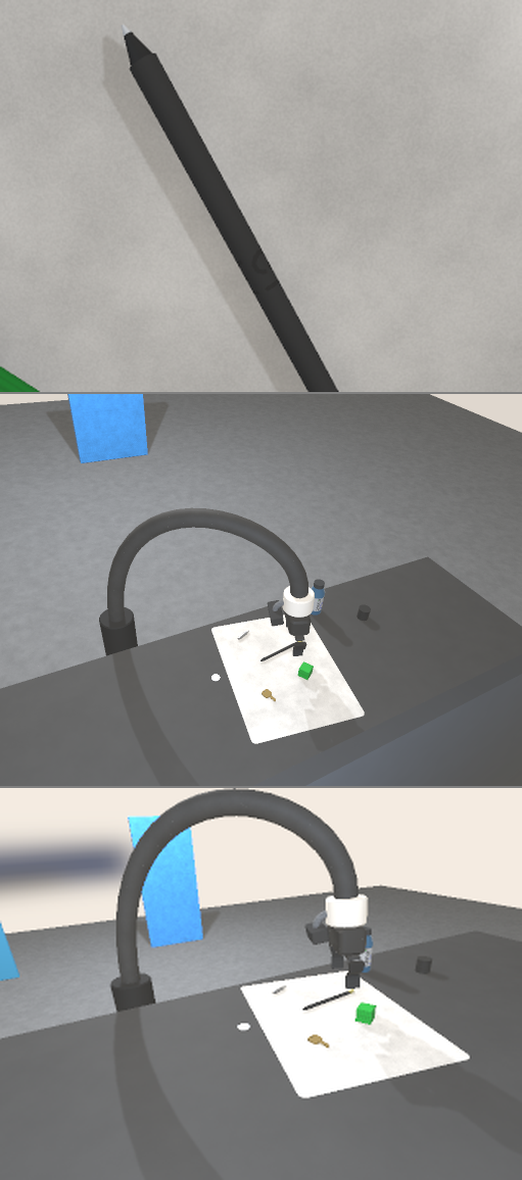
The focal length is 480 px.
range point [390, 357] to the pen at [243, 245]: 6cm
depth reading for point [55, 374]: 14cm
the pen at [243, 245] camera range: 13cm
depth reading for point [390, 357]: 15cm
